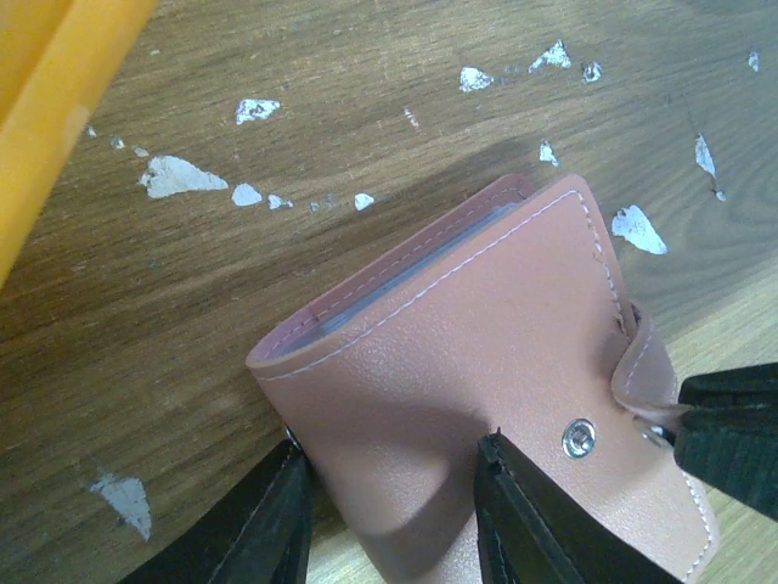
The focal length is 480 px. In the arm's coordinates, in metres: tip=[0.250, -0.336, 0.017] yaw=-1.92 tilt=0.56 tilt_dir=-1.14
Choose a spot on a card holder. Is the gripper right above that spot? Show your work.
Card holder: at (495, 321)
Where the gripper would land: (391, 468)
Offset right in the picture: about 0.017 m
Offset up in the picture: about 0.030 m
Picture right, in the arm's axes = (cos(yaw), sin(yaw)) = (cos(-1.92), sin(-1.92)) = (-0.342, -0.940)
Picture up, in the arm's axes = (-sin(yaw), cos(yaw)) = (0.940, -0.342)
Move = offset right * picture right + offset up * picture up = 0.017 * (-0.342, -0.940) + 0.030 * (0.940, -0.342) = (0.022, -0.026) m
Goal = tip + move = (0.250, -0.336) + (0.022, -0.026) = (0.272, -0.362) m
Distance to move = sqrt(0.022^2 + (-0.026)^2) = 0.034 m
Lined up (within 0.02 m)? 0.034 >= 0.02, so no
